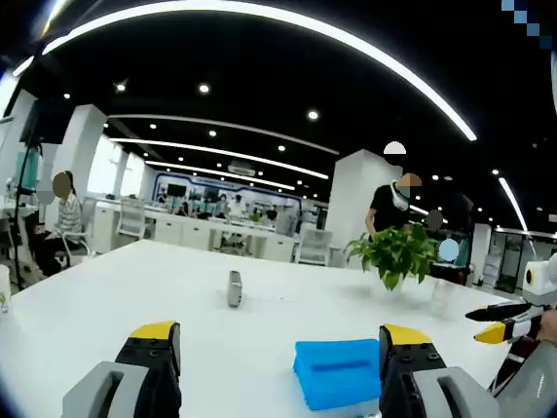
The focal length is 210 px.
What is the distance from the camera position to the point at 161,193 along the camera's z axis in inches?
215.03

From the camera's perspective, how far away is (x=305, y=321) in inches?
18.27

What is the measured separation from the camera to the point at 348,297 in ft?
2.29

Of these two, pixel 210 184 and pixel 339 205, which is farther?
pixel 210 184

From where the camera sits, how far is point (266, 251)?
281.6cm

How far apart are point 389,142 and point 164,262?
3674mm

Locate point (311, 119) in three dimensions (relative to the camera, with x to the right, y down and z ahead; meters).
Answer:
(0.538, -1.519, 3.207)

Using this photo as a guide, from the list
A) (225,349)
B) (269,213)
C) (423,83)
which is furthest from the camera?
(269,213)

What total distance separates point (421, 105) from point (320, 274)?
252.2 centimetres

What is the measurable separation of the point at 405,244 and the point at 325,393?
2.072 ft

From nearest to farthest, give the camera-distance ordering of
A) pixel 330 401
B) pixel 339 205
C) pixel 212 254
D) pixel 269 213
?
pixel 330 401 → pixel 212 254 → pixel 339 205 → pixel 269 213

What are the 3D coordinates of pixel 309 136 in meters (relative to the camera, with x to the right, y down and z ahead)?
(0.592, -1.422, 3.837)

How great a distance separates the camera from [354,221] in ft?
10.42

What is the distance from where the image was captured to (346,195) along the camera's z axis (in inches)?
143.17

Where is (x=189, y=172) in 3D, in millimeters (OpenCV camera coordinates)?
(-2593, -1091, 5560)

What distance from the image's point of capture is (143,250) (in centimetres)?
76.5

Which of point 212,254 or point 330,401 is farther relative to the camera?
point 212,254

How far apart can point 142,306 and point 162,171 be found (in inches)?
248.74

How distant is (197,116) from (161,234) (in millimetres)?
2316

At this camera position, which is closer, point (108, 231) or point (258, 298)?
point (258, 298)

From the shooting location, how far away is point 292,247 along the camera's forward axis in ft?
9.51

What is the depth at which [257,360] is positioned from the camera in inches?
10.94

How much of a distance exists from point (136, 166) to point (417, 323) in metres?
7.18
